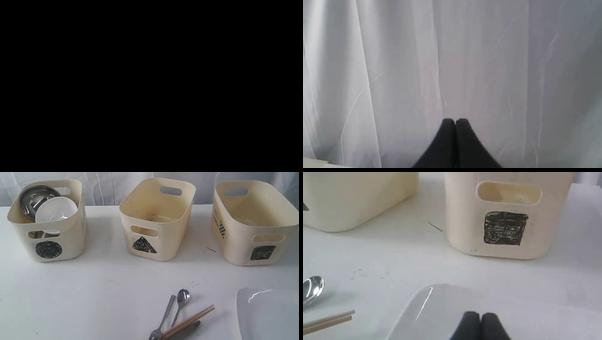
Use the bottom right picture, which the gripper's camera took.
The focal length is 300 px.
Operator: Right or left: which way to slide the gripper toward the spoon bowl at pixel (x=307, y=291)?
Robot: The side of the gripper that the spoon bowl at pixel (x=307, y=291) is on is the left.
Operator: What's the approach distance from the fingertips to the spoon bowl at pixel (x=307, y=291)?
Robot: Counting only the direction the gripper points, the spoon bowl at pixel (x=307, y=291) is ahead of the jaw tips by 22.3 cm.
